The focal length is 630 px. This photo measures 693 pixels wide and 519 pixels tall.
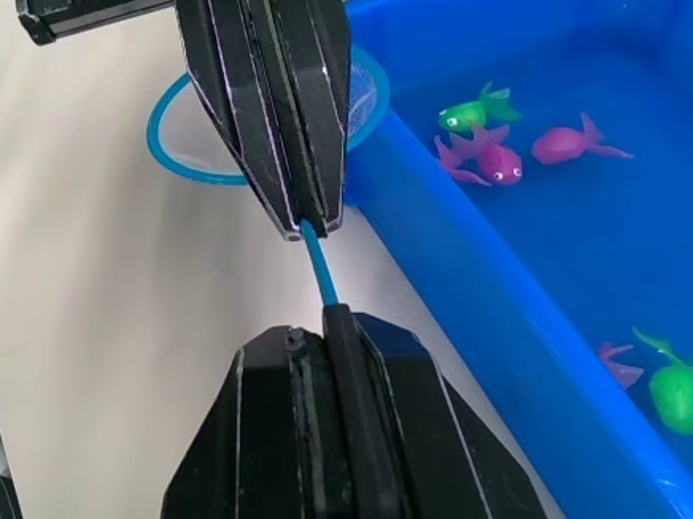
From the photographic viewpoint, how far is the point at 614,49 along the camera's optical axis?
345 millimetres

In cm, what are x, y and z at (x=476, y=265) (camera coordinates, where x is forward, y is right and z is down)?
(20.0, 4.0, 0.2)

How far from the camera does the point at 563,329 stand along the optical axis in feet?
0.573

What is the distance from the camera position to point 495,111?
1.009 feet

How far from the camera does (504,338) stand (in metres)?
0.201

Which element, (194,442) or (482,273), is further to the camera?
(482,273)

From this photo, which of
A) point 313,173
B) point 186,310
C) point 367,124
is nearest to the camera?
point 313,173

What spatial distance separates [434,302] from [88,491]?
15.2 cm

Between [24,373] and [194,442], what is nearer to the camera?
[194,442]

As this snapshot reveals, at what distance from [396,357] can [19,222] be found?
29.2cm

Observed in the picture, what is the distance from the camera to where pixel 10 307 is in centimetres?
27.6

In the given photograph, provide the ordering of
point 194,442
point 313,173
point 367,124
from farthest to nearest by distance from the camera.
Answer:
point 367,124
point 313,173
point 194,442

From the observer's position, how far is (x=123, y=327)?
26.8 cm

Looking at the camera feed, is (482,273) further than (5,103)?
No

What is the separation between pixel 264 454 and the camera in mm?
62

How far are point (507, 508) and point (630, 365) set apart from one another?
0.194 meters

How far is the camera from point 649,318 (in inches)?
9.65

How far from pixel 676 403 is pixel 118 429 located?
20.4 centimetres

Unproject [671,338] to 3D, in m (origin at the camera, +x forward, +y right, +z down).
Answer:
(0.239, 0.119, 0.030)

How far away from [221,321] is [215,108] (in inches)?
6.29

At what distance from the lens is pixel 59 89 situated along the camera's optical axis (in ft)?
1.226

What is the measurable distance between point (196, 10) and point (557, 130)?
8.24 inches

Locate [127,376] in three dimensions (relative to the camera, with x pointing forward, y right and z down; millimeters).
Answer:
(253, -92, 49)
